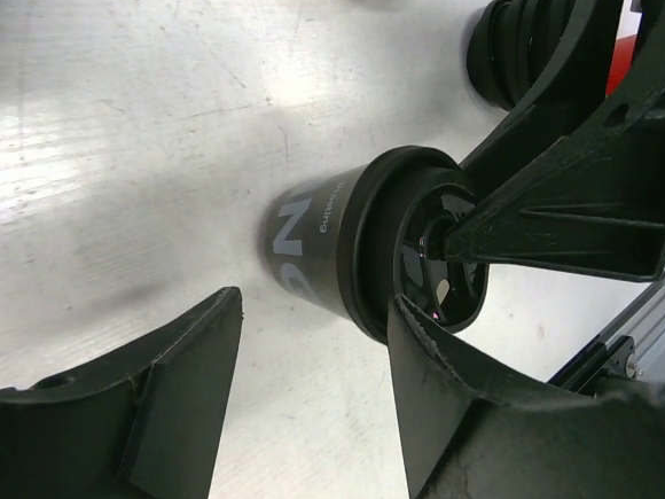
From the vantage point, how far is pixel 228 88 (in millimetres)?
243

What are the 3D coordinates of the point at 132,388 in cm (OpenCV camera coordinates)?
(-3.2, 2.2, 7.2)

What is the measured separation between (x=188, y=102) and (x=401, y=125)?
0.152 m

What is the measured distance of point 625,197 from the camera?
0.554 ft

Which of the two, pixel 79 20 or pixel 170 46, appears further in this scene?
pixel 170 46

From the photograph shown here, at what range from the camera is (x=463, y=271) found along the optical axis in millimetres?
202

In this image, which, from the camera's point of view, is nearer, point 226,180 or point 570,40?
point 570,40

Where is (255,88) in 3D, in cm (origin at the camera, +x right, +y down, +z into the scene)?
(-4.3, -9.0, 25.2)

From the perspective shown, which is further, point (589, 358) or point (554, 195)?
point (589, 358)

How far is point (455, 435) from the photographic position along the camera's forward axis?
0.069 m

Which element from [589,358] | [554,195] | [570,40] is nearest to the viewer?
[554,195]

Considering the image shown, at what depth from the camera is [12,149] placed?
0.617 ft

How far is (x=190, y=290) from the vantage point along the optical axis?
0.778 feet

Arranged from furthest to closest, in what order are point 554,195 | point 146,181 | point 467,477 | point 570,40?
1. point 146,181
2. point 570,40
3. point 554,195
4. point 467,477

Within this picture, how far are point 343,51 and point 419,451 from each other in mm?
254

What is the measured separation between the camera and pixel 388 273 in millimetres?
170

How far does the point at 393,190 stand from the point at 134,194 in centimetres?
12.8

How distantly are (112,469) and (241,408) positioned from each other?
203 millimetres

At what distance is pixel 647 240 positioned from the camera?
0.169m

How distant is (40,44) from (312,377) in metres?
0.226

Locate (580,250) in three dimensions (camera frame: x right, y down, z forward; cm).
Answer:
(10.0, 0.0, 18.1)

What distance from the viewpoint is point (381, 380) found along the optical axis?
322 millimetres

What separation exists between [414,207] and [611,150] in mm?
73
